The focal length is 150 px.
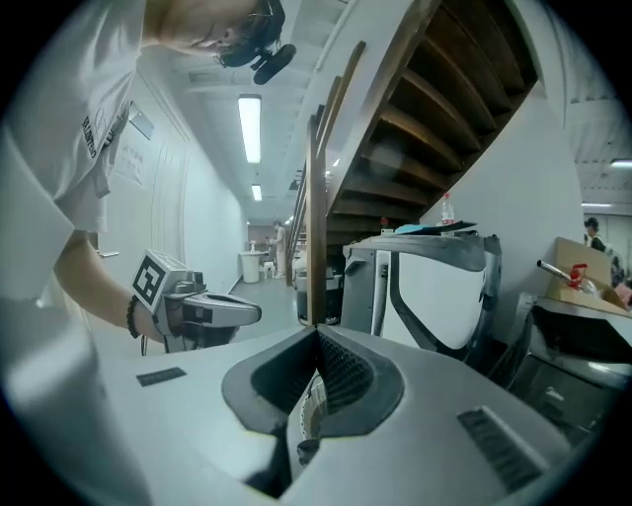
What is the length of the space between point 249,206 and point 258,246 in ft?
3.475

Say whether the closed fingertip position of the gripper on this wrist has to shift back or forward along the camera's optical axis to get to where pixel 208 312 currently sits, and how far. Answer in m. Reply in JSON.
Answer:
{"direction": "forward", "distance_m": 0.048}

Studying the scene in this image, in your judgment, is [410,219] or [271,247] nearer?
[410,219]

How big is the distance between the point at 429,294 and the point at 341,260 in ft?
4.898

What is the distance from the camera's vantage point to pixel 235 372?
0.148 ft

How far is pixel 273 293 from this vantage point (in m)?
2.742

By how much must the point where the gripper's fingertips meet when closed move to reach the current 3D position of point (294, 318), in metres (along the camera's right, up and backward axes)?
(-0.309, -0.830, -1.748)

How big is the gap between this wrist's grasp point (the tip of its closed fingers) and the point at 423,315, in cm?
52.9

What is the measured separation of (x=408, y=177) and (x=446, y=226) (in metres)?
0.872

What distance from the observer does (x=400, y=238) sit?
0.566 meters

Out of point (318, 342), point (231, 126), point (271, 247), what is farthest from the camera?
point (271, 247)

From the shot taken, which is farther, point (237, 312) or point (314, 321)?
point (314, 321)

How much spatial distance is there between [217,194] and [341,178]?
6.292 ft

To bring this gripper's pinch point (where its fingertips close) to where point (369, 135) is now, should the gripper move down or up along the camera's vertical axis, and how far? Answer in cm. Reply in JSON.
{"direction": "up", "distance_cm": 74.2}

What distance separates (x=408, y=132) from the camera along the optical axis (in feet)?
2.400

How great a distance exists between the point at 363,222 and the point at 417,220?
2.473 ft

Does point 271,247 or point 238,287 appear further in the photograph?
point 271,247

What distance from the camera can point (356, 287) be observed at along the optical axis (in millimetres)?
741

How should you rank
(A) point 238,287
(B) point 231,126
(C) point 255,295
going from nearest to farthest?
(B) point 231,126
(C) point 255,295
(A) point 238,287

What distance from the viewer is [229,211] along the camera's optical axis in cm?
252.0

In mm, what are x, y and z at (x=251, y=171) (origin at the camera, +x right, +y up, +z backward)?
(-1342, 1590, -2621)

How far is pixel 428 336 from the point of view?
416 millimetres

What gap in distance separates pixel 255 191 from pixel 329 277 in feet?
8.221

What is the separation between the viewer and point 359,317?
714mm

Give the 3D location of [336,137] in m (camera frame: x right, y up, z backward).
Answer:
(0.158, 1.036, -1.169)

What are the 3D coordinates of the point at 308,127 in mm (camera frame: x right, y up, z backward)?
(-101, 1216, -1227)

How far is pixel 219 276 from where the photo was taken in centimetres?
204.6
